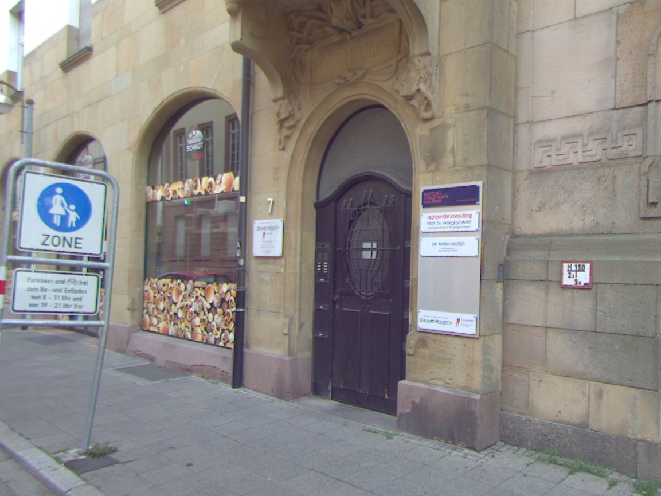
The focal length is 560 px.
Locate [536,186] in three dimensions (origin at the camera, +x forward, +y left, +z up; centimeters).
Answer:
(445, -168, 49)

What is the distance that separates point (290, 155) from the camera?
6332mm

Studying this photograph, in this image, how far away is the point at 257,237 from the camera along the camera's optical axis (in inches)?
263

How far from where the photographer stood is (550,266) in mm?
4234

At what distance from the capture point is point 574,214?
4.19m

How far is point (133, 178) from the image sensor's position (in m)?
9.39

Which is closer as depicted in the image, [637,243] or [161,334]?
[637,243]

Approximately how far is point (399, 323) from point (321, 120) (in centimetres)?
236

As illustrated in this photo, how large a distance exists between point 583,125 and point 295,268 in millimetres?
3315

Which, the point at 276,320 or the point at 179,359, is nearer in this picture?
the point at 276,320

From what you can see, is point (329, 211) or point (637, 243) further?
point (329, 211)

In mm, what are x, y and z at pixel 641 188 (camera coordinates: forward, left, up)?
(3814, -2216, 412)

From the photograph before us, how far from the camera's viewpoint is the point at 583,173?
4129mm

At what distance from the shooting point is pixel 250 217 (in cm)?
676

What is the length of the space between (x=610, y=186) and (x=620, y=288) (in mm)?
746

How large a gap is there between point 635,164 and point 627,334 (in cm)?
117

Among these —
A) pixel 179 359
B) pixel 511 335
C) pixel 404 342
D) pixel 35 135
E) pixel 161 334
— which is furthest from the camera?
pixel 35 135

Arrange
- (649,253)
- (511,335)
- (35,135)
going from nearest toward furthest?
1. (649,253)
2. (511,335)
3. (35,135)

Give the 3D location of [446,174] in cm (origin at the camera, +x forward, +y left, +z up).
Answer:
(469, -98, 60)

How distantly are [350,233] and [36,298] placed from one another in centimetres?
333

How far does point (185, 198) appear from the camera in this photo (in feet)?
33.5

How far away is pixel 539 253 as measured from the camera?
4.32 metres

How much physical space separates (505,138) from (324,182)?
8.26 ft
